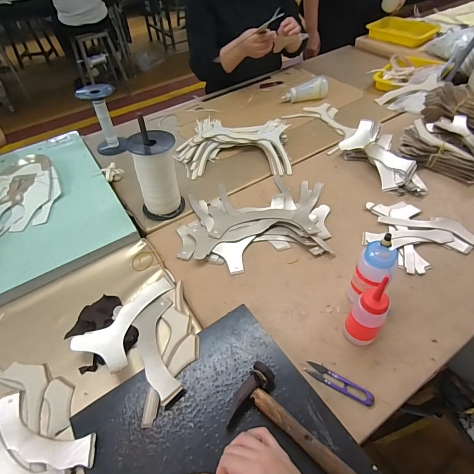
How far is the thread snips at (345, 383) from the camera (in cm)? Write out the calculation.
Opposite edges: (305, 368), (373, 404)
Physical size ≈ 11.5 cm
Size in the image = √((373 − 305)² + (404 − 368)²) = 77 px
Focal length ≈ 310 px
Distance from the camera = focal length × physical size ÷ size in the image = 310 × 11.5 ÷ 77 = 46.3 cm
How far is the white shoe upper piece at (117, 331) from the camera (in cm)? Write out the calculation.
Opposite edges: (71, 350), (170, 281)
Physical size ≈ 21.2 cm
Size in the image = √((170 − 71)² + (350 − 281)²) = 121 px
Distance from the camera = focal length × physical size ÷ size in the image = 310 × 21.2 ÷ 121 = 54.3 cm
